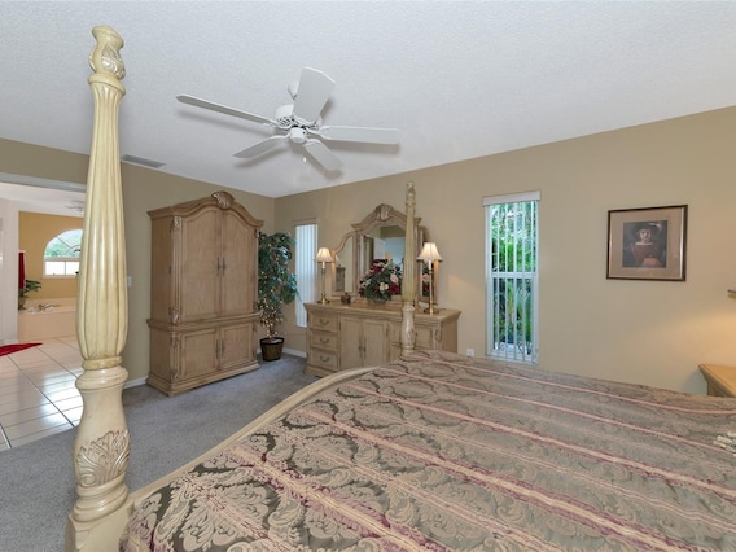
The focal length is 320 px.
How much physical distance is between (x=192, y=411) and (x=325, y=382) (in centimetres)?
204

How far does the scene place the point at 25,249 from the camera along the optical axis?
23.0 feet

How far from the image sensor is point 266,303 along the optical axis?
487 cm

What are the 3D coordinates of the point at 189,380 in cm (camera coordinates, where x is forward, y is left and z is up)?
(367, 199, -117)

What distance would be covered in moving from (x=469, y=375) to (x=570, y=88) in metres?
2.00

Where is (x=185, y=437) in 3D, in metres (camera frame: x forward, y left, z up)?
(2.70, 1.50, -1.33)

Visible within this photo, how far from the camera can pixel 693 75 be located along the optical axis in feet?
6.51

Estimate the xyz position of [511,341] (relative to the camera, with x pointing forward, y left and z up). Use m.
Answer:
(3.33, -1.49, -0.68)

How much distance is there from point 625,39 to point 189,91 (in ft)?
8.58

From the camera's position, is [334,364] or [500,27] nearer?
[500,27]

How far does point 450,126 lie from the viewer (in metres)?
2.72

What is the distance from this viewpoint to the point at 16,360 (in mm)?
4731

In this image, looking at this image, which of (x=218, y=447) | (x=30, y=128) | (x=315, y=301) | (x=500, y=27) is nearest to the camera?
(x=218, y=447)

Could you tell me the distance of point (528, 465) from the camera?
1.02 metres

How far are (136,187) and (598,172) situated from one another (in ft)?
15.9

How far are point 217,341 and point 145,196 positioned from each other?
76.5 inches

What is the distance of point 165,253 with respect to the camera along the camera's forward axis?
12.2 feet

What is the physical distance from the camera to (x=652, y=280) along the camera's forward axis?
103 inches

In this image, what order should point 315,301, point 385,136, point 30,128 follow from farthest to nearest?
point 315,301
point 30,128
point 385,136

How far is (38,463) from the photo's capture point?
237 centimetres

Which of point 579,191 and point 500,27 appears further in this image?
point 579,191

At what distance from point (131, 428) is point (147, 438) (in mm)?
292
